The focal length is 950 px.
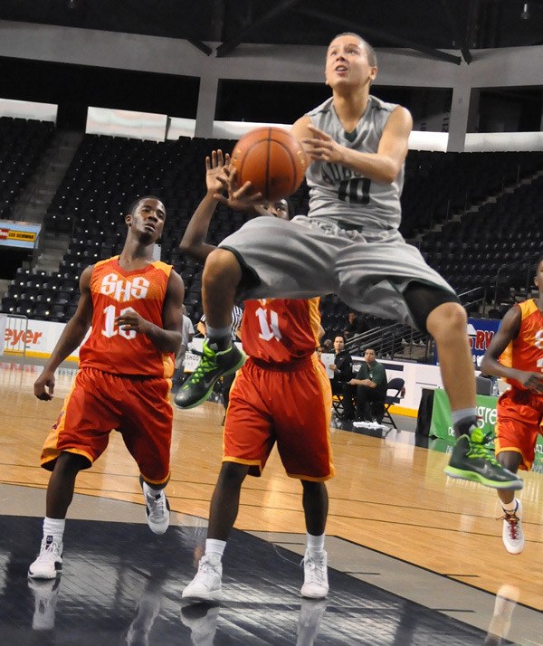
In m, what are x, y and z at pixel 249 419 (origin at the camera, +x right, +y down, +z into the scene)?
(-0.09, 0.41, 4.04)

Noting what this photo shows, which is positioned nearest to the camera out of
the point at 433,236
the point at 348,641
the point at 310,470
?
the point at 348,641

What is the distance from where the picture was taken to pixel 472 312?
1800 centimetres

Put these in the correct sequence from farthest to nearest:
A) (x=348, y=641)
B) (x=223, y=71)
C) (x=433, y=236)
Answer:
(x=223, y=71) > (x=433, y=236) > (x=348, y=641)

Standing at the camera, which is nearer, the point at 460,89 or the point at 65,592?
the point at 65,592

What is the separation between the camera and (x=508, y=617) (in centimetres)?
420

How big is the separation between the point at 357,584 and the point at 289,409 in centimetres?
101

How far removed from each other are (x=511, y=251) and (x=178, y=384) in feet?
23.6

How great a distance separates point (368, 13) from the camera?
2145 centimetres

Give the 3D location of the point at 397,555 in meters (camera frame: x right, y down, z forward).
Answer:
(0.71, 1.31, 5.36)

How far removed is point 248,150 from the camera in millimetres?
3164

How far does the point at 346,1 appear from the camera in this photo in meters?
20.9

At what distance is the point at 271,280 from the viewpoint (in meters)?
3.20

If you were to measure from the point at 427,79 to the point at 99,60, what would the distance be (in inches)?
344

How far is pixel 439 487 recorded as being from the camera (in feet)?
27.3

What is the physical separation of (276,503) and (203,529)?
148cm

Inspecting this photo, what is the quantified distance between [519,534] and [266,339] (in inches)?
90.8

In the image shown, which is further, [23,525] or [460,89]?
[460,89]

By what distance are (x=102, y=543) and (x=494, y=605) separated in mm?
1900

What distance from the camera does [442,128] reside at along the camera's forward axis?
979 inches

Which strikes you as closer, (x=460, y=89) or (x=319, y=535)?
(x=319, y=535)

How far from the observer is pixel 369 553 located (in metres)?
5.32

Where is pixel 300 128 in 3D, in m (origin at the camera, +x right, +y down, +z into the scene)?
(0.10, -0.69, 3.38)
